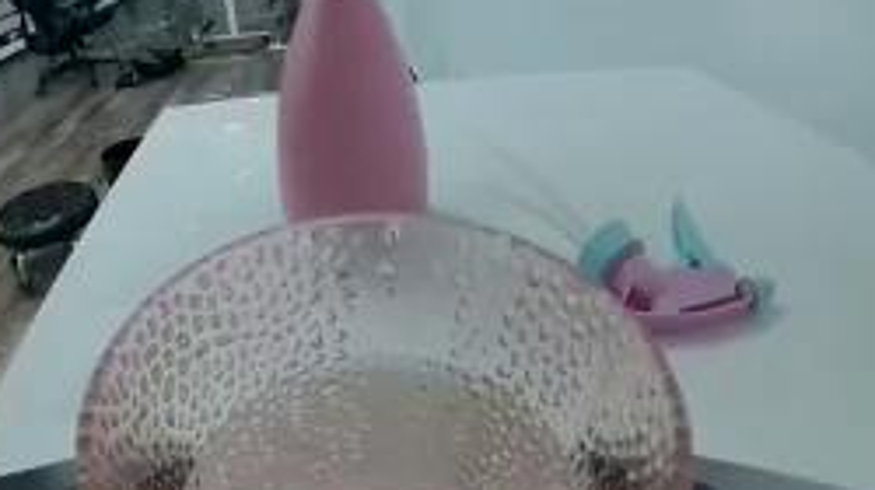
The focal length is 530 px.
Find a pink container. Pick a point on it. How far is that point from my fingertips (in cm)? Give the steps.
Where the fingertips would meet: pixel (357, 443), depth ≈ 10.7 cm
Pink container: pixel (348, 120), depth ≈ 25.5 cm
Ahead = object depth − fingertip depth = 25.5 − 10.7 = 14.8 cm
Right of the fingertips ≈ -1.3 cm
Down from the fingertips ≈ -8.8 cm
Straight-line distance = √(ahead² + right² + down²) = √(14.8² + (-1.3)² + (-8.8)²) = 17.3 cm
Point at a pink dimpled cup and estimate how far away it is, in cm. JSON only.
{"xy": [386, 460], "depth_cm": 9.3}
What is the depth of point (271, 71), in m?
3.556
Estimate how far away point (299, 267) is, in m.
0.092
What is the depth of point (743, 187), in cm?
34.4
